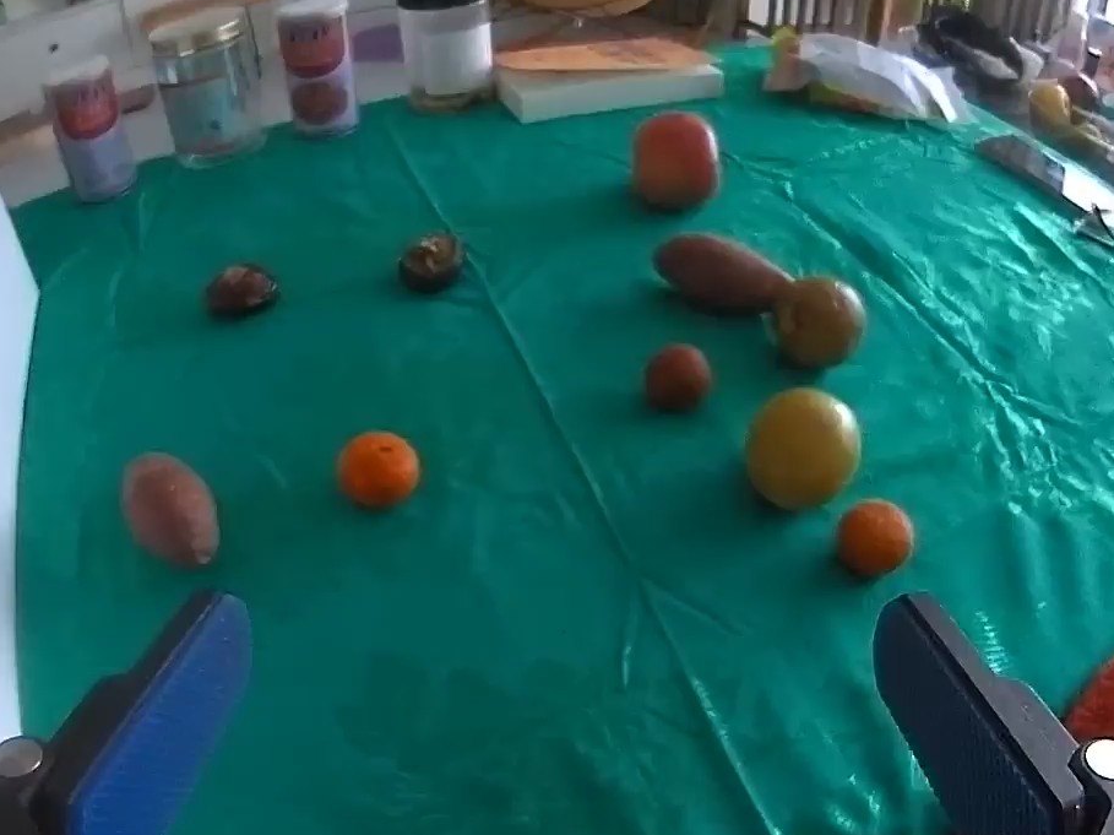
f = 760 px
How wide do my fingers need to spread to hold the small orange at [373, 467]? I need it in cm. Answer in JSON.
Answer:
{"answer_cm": 3.5}
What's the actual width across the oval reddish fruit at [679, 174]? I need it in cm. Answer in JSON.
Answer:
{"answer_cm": 5.7}
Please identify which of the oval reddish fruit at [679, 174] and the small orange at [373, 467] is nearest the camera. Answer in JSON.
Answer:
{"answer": "small orange"}
